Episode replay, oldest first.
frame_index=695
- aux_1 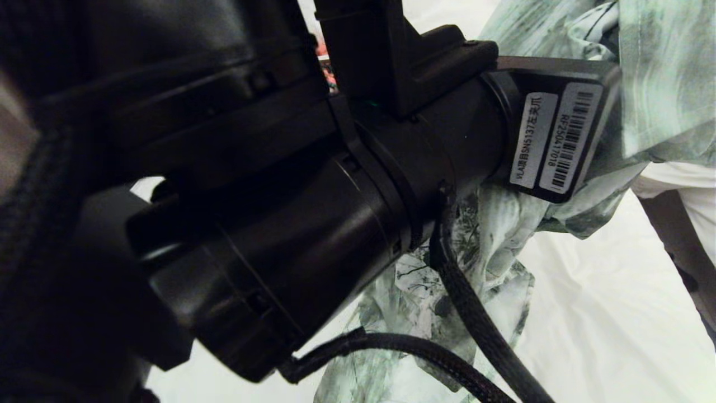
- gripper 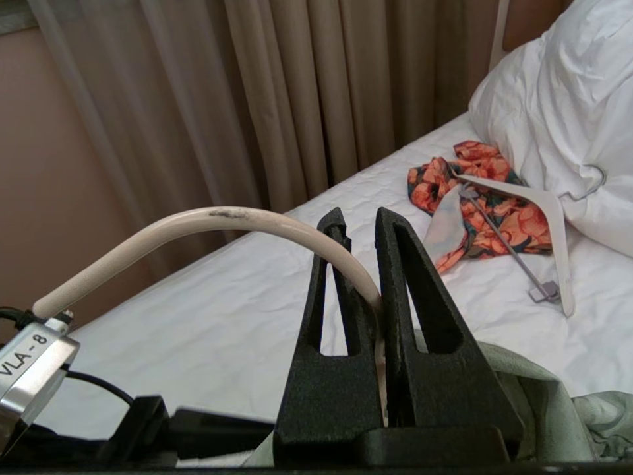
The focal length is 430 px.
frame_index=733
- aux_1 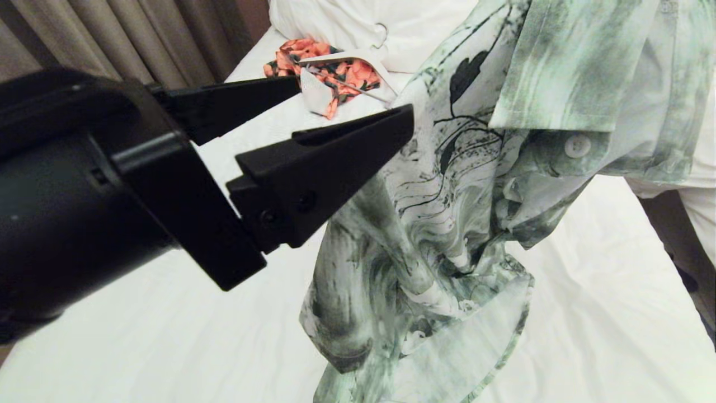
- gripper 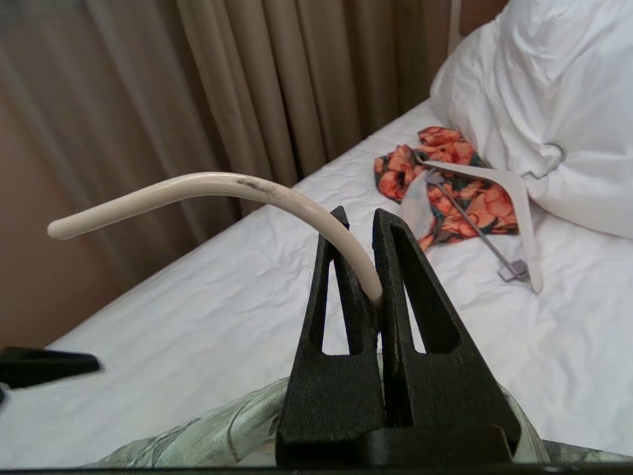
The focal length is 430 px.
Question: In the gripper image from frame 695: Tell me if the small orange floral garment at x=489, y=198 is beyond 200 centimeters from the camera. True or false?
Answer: false

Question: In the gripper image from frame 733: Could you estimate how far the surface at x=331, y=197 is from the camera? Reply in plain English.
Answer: 108.1 centimeters, roughly.

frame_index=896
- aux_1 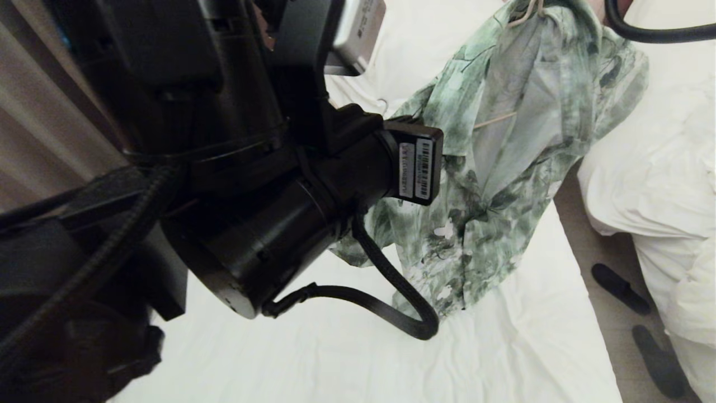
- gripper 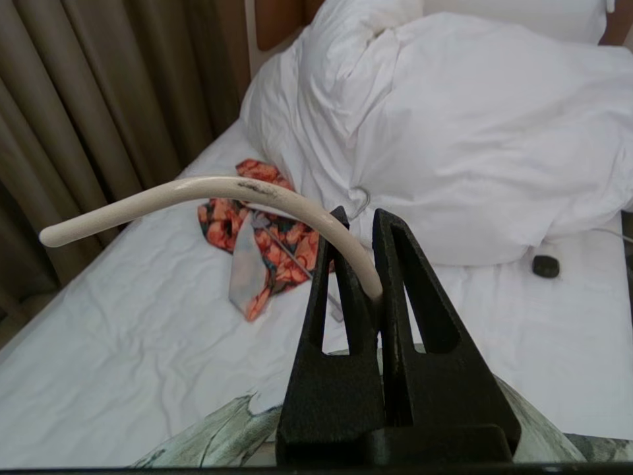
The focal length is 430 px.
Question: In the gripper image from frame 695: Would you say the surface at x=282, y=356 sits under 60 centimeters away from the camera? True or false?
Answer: false

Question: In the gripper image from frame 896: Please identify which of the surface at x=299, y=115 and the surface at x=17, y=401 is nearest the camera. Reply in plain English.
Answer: The surface at x=17, y=401, it seems.

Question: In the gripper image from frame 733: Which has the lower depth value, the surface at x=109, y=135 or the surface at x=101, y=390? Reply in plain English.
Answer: The surface at x=101, y=390 is in front.

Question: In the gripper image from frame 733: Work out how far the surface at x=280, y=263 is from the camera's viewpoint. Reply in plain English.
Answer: The surface at x=280, y=263 sits about 91.9 centimeters away.

